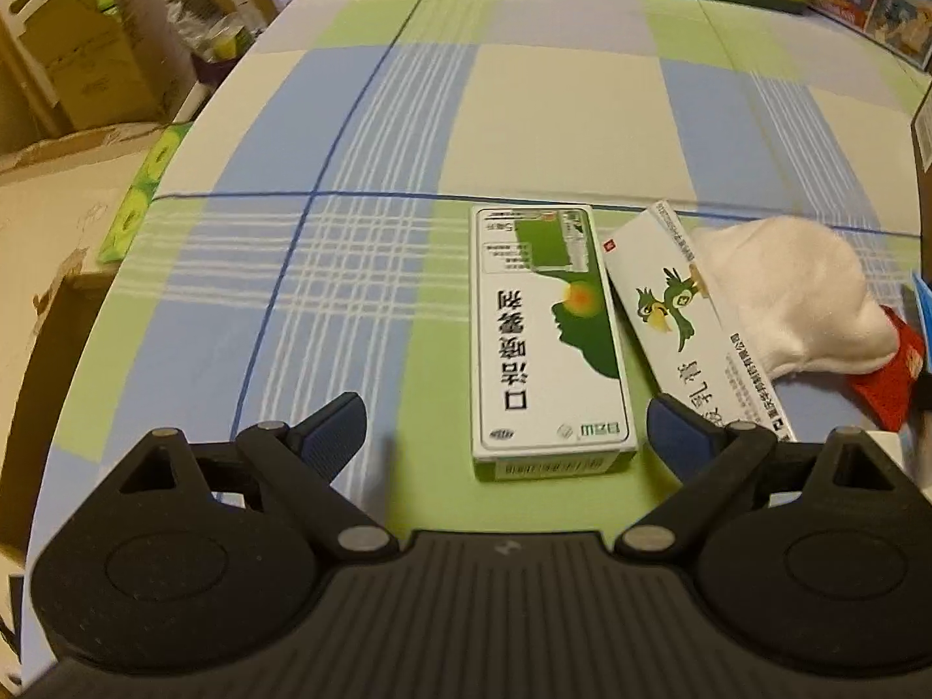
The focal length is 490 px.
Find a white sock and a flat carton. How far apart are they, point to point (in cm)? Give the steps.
White sock: pixel (789, 290), depth: about 18.5 cm
Flat carton: pixel (550, 336), depth: about 17.8 cm
Offset across the image: about 10.6 cm
Depth offset = 18.5 - 17.8 = 0.7 cm
Straight-line distance = sqrt(offset across the image^2 + depth offset^2) = sqrt(10.6^2 + 0.7^2) = 10.6 cm
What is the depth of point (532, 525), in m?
0.165
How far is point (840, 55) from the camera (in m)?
0.409
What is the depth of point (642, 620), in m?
0.045
